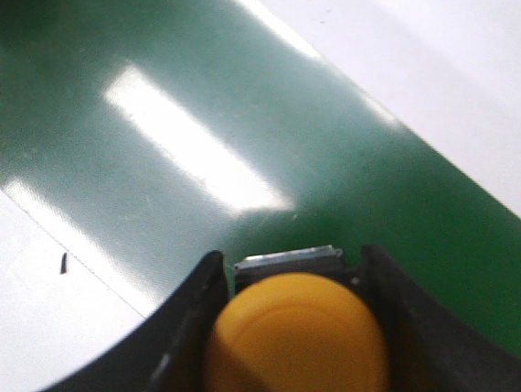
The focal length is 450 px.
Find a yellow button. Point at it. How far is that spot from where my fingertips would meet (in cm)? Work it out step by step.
Where the fingertips would meet: pixel (301, 285), depth: about 11.7 cm
Yellow button: pixel (295, 332), depth: about 8.6 cm
Forward = object depth - fingertip depth = 8.6 - 11.7 = -3.1 cm
Right of the fingertips: about -0.2 cm
Down from the fingertips: about 0.1 cm
Straight-line distance = sqrt(forward^2 + right^2 + down^2) = sqrt((-3.1)^2 + (-0.2)^2 + 0.1^2) = 3.1 cm
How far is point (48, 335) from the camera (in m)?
0.274
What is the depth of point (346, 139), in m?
0.219
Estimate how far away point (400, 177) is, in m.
0.216
